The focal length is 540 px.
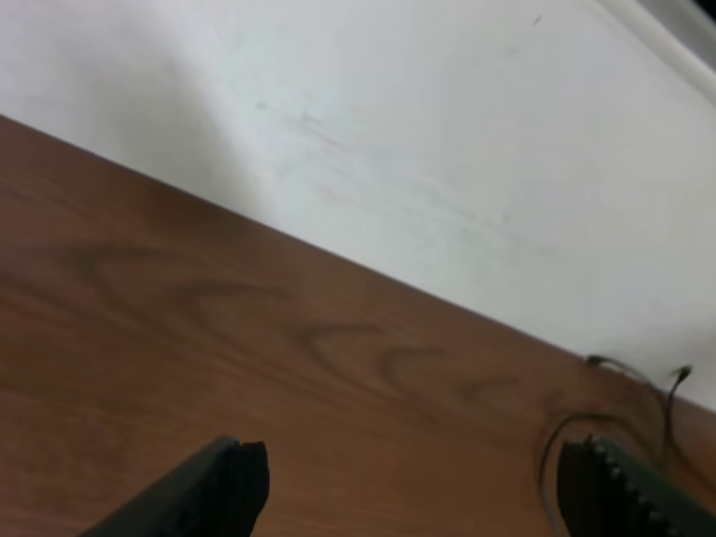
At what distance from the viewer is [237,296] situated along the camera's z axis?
50.8 centimetres

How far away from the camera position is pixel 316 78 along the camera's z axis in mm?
400

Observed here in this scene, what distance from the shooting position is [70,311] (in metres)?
0.433

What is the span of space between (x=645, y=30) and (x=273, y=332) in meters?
0.385

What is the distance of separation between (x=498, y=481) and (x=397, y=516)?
0.138 metres

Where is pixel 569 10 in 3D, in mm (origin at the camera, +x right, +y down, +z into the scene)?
(134, -164, 329)

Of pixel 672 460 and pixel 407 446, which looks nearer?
pixel 407 446

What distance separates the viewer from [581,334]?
68.4 cm

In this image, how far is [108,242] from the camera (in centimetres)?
47.1

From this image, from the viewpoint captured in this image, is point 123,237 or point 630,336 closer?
point 123,237

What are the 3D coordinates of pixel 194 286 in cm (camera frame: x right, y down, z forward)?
(-14.2, 1.6, 49.2)

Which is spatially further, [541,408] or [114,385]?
[541,408]

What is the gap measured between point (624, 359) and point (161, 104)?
0.663 m

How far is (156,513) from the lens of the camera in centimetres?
6.6

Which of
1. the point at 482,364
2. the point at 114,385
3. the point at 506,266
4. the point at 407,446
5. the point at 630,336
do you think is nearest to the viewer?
the point at 114,385

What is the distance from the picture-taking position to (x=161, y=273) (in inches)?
18.94

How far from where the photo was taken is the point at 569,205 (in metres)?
0.478

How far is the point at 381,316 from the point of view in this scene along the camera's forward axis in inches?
23.01

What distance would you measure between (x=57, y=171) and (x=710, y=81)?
51.7cm

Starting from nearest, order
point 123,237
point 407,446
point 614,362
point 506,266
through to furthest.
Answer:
point 123,237, point 407,446, point 506,266, point 614,362

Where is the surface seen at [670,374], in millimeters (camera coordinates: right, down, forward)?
(472, 160, 761)

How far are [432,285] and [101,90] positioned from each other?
37.2 cm

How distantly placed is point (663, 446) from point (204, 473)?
858mm
